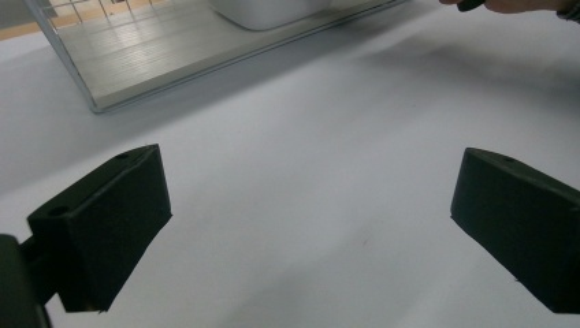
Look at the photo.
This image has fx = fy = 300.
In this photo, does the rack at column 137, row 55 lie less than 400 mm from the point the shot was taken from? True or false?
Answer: true
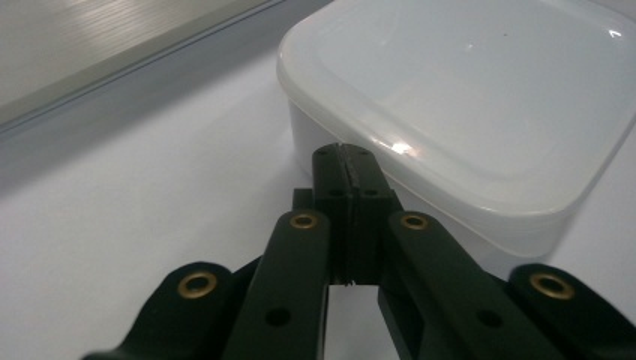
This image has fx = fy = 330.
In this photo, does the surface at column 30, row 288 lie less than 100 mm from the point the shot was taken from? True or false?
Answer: false
